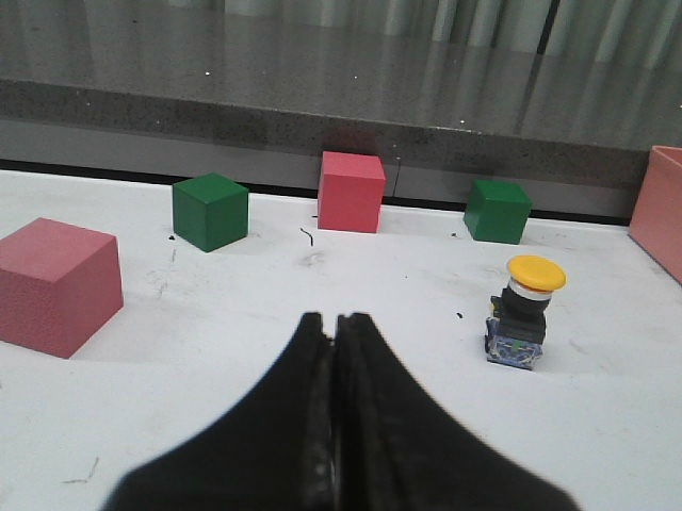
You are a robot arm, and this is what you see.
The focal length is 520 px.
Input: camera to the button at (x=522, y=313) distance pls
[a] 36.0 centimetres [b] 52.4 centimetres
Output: a
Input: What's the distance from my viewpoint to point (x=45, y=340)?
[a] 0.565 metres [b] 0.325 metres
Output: b
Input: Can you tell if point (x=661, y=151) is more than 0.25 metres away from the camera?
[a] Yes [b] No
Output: a
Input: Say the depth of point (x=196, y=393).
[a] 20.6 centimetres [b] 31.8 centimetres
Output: b
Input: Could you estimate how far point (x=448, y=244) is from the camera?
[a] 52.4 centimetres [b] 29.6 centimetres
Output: a
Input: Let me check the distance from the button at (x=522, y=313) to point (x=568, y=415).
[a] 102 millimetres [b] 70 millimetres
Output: b
